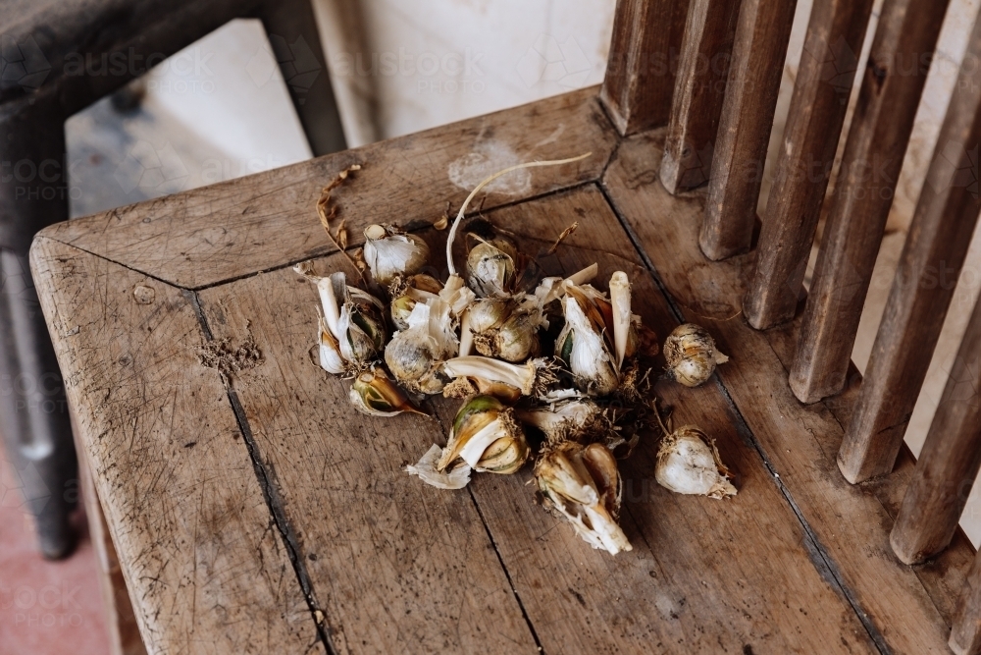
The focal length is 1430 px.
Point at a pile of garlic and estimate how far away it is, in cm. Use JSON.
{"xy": [514, 371], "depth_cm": 81.1}
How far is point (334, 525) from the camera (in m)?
0.792
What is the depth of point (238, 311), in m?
0.874
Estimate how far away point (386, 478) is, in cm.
80.8
